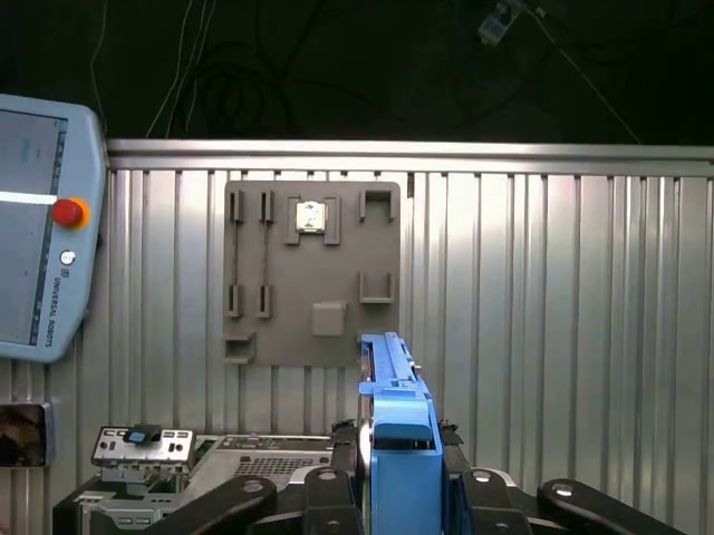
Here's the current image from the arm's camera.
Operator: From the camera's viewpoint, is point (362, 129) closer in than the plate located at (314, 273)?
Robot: no
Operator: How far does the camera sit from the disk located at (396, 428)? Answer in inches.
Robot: 5.3 in
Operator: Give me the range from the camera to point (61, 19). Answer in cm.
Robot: 138.8 cm
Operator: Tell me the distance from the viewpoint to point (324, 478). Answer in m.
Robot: 0.112 m
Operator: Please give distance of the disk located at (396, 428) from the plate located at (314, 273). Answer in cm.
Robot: 39.4 cm
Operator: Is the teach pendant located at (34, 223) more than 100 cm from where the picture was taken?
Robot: no
